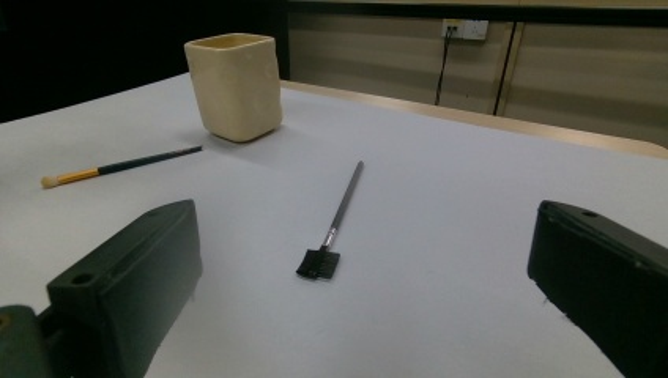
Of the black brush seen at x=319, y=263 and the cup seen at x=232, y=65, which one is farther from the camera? the cup
